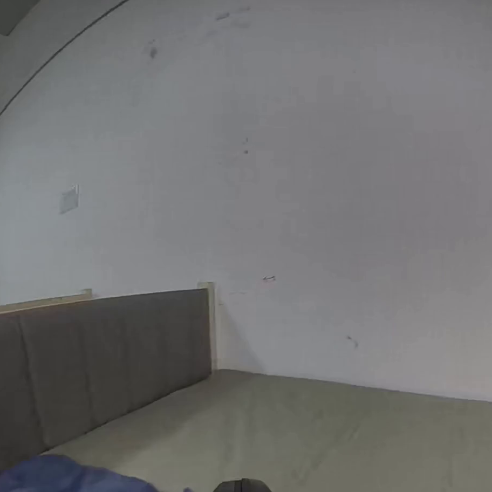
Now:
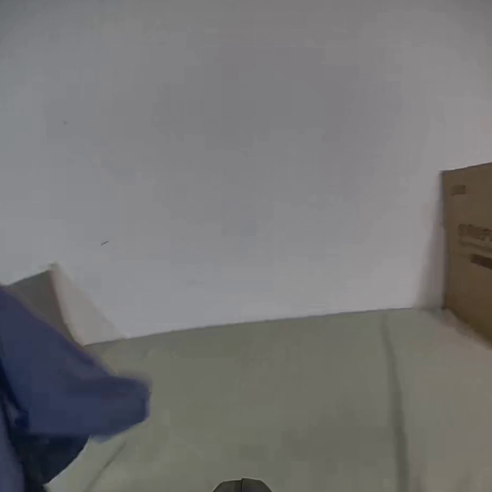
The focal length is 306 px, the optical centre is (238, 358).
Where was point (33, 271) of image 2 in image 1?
[189, 286]
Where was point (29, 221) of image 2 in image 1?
[192, 234]
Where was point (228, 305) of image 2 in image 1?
[377, 369]
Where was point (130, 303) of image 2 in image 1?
[280, 342]
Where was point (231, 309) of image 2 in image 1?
[379, 373]
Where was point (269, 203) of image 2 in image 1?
[438, 279]
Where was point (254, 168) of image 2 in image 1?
[431, 241]
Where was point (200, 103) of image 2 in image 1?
[388, 165]
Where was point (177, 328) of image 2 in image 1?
[321, 378]
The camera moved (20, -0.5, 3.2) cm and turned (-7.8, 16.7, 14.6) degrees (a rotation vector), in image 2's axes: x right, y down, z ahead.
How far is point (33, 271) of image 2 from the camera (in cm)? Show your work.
In image 1: (189, 286)
Lens distortion: too large to triangulate
Estimated depth: about 112.0 cm
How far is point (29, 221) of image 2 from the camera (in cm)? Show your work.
In image 1: (192, 234)
Lens distortion: too large to triangulate
Estimated depth: about 102.6 cm
